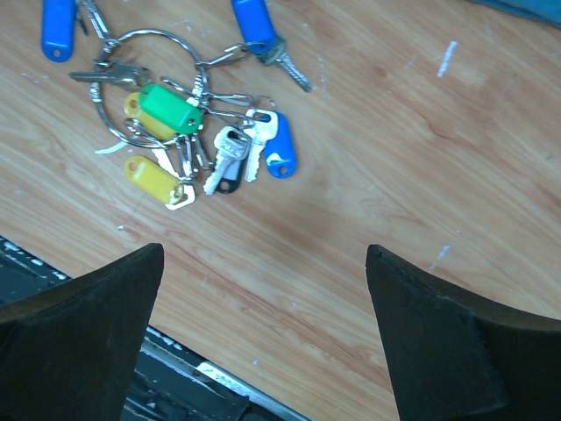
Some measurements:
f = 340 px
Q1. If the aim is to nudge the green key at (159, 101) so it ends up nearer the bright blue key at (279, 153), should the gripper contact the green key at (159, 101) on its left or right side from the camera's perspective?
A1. left

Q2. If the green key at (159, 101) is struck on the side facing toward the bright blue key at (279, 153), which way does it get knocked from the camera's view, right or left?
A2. left

